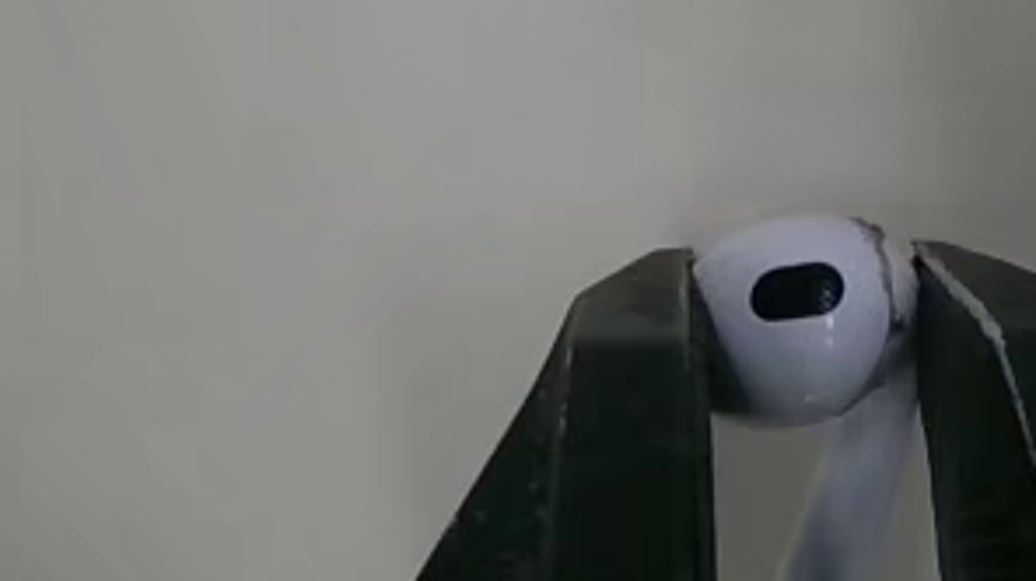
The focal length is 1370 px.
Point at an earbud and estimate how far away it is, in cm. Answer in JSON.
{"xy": [813, 295], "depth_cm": 9.4}
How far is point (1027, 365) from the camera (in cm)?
7.6
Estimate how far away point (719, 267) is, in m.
0.09
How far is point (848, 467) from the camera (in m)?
0.10
